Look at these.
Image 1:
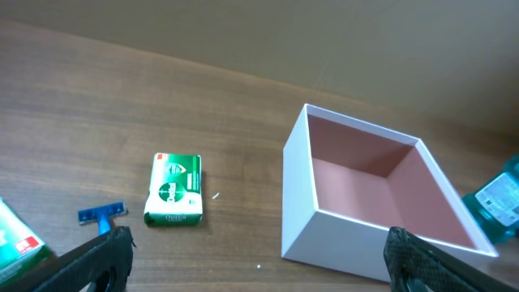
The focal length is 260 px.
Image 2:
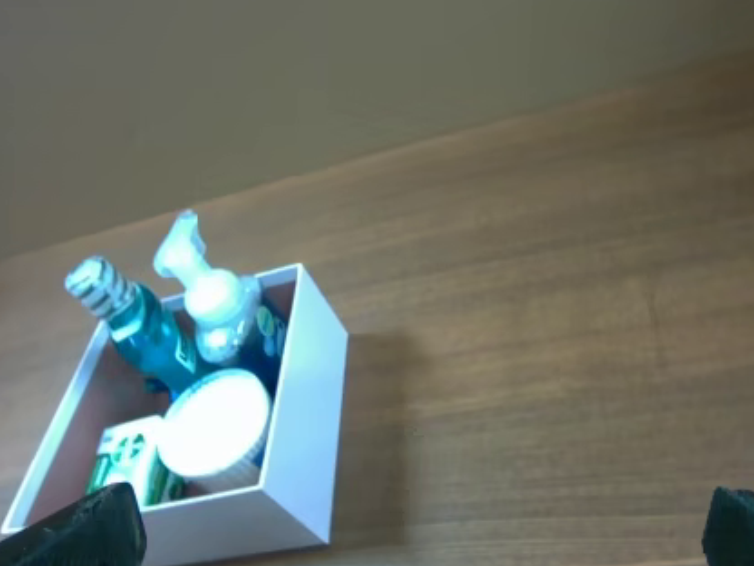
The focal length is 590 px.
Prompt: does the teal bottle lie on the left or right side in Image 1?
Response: Right

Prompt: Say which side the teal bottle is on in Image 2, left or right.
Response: Left

